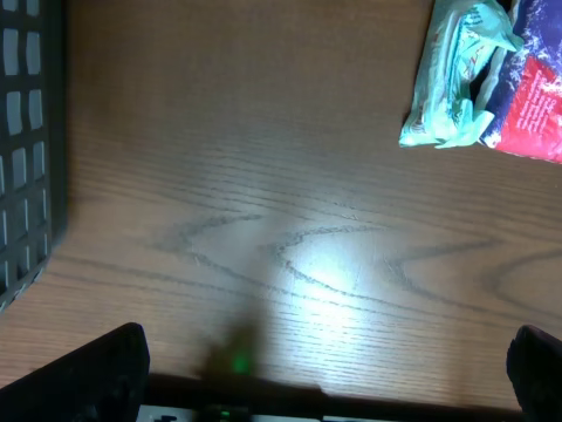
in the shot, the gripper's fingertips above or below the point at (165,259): below
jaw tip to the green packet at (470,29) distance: 9.3in
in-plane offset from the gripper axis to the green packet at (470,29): 3.7in to the right, 2.8in up
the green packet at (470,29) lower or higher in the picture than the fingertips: higher
